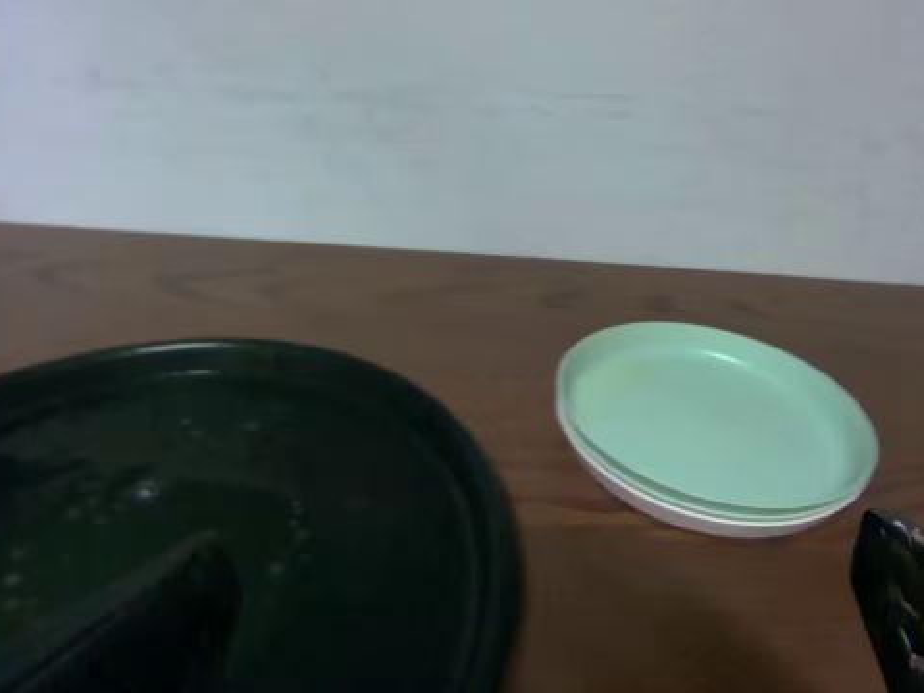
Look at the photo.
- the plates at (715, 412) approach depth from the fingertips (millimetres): 275
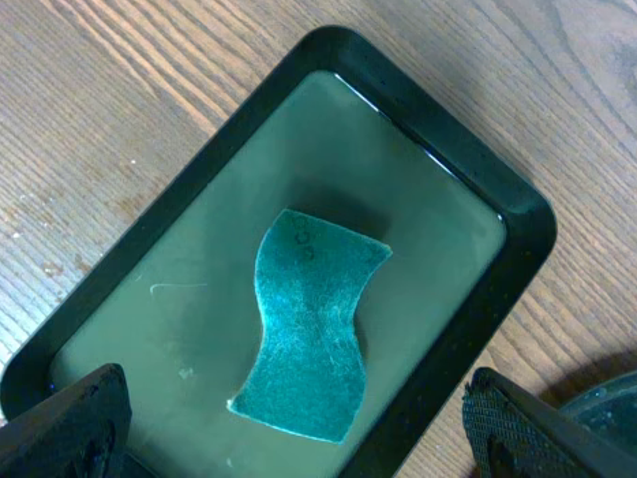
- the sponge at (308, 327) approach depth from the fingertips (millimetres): 124
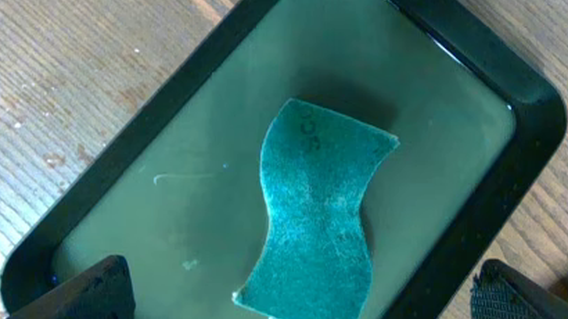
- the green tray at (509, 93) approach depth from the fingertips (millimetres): 196
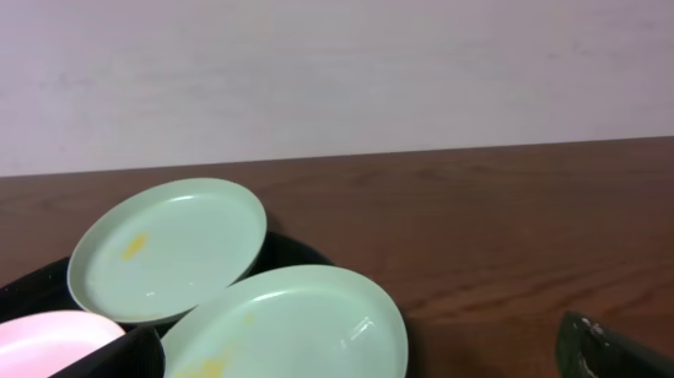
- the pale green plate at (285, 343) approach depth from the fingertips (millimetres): 155
